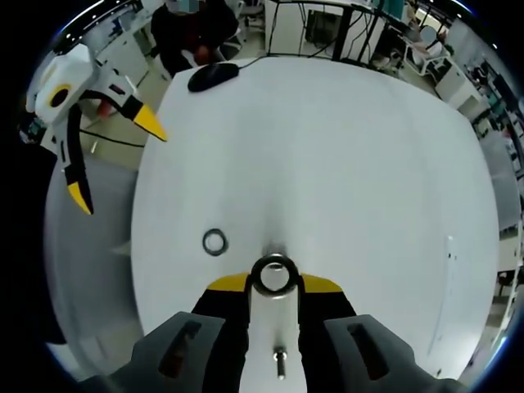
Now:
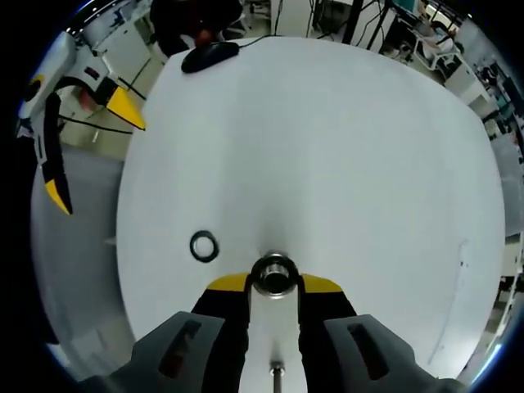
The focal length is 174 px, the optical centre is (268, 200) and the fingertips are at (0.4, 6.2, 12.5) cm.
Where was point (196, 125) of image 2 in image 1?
[205, 140]
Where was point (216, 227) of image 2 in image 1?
[225, 225]
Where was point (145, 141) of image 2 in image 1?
[157, 152]
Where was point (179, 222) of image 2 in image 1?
[192, 222]
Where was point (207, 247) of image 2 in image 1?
[217, 242]
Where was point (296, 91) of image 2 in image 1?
[291, 109]
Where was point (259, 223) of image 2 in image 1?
[262, 223]
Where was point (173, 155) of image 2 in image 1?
[185, 166]
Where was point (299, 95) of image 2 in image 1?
[293, 112]
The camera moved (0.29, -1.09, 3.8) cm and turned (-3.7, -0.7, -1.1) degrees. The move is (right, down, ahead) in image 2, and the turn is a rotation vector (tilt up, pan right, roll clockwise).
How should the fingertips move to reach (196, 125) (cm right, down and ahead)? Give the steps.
In image 1: (205, 140)
Lens distortion: too large to triangulate
Depth by eye ≈ 20.0 cm
Right of the camera ≈ -9.4 cm
Down from the camera ≈ -9.8 cm
Offset = (right, down, depth) - fingertips = (-9.4, -9.8, 20.0) - (0.4, 6.2, 12.5) = (-9.8, -16.0, 7.5) cm
Would closing now pinch that exact spot? no
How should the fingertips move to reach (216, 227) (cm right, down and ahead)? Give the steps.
In image 1: (225, 225)
Lens distortion: small
With the camera's turn undone = (225, 225) rotated by (3.7, 0.7, 1.1) degrees = (227, 213)
Shift in y = 213 - 227 = -14 px
Pixels from centre = 213 - 200 = 13 px
Depth = (focal length * move down - pixels from centre * move ahead) / shift = (174 * (-1.09) - 13 * 3.8) / (-14) = (-189.66 - 49.4) / (-14) = -239.06 / (-14) = 17.1 cm
Right of the camera ≈ -5.3 cm
Down from the camera ≈ 2.7 cm
Offset = (right, down, depth) - fingertips = (-5.3, 2.7, 17.1) - (0.4, 6.2, 12.5) = (-5.7, -3.5, 4.6) cm
Would closing now pinch that exact spot? no
